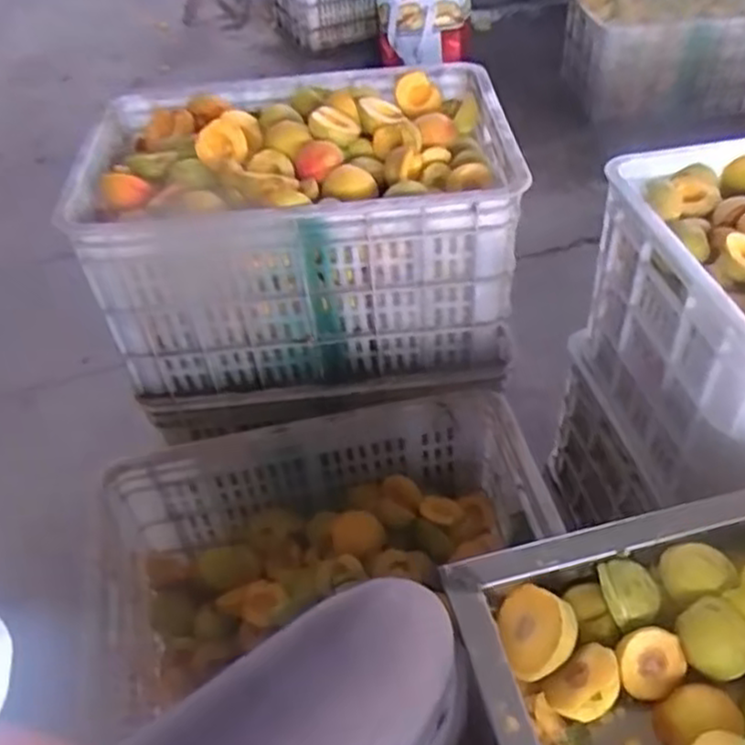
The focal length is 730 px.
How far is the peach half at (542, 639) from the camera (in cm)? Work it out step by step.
Edges: (531, 583), (531, 683)
Physical span ≈ 8.0 cm
Span in the image = 683 − 583 = 100 px
Distance = focal length × physical span ÷ span in the image = 730 × 8.0 ÷ 100 = 58.4 cm
